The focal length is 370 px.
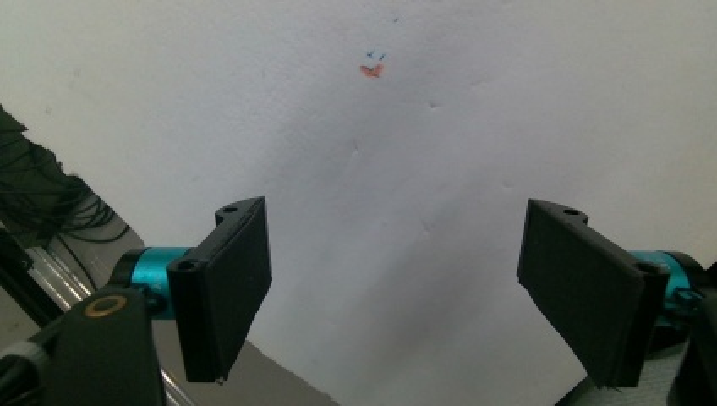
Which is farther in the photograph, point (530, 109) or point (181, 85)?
point (181, 85)

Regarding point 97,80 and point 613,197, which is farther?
point 97,80

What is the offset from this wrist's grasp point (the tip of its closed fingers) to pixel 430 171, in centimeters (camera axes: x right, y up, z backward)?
(2.1, 2.1, -4.5)

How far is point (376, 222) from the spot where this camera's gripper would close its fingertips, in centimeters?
5.1

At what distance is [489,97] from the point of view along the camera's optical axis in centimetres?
15.1

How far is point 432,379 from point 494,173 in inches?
3.90

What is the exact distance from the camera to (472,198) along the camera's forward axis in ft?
0.514

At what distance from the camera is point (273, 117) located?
16.4cm

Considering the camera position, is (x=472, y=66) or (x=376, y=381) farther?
(x=376, y=381)

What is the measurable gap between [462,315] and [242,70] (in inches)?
5.84

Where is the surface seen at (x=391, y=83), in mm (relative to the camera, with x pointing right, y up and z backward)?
(14, 51, -156)

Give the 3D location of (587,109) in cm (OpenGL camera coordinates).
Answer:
(9.1, 3.7, -14.5)

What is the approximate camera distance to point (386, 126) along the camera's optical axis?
0.513 ft

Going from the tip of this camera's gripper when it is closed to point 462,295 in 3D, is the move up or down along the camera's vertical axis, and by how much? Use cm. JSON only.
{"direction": "down", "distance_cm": 3.3}

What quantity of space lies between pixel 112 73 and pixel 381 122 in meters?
0.138

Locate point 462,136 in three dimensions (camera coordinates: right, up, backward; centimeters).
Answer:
(4.4, 2.8, -15.5)

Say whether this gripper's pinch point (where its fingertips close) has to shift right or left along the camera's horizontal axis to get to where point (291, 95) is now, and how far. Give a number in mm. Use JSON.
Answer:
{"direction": "left", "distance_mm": 39}

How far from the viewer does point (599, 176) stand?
14.7 centimetres

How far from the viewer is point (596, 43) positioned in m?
0.140

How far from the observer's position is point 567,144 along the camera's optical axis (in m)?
0.148

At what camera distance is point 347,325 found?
17.4cm

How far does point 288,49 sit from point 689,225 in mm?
178

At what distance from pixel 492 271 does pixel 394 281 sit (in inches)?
1.70

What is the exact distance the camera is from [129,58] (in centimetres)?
17.8

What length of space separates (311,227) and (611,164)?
12.8 cm
